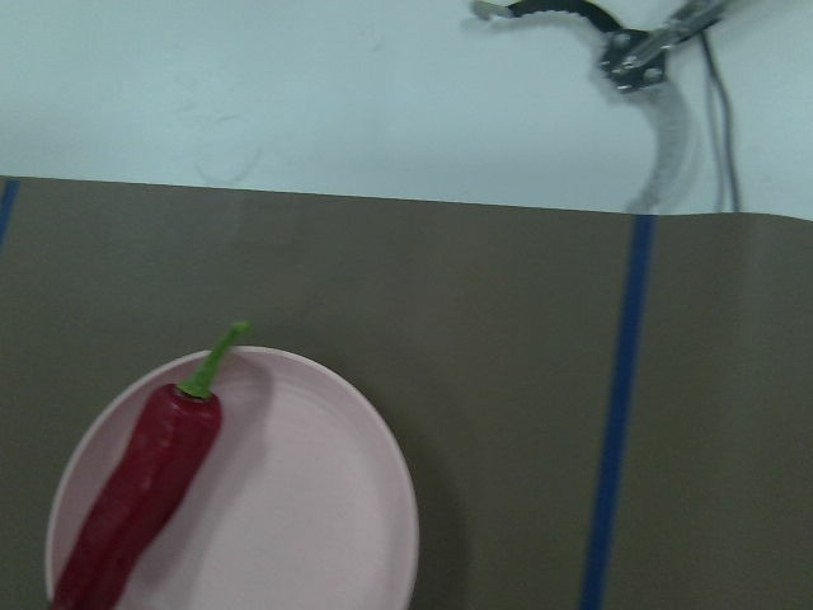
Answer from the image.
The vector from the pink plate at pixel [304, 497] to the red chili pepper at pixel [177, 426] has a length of 7.5 cm.
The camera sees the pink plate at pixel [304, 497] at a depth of 31.1 cm.
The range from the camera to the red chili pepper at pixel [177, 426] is 29.7 cm.
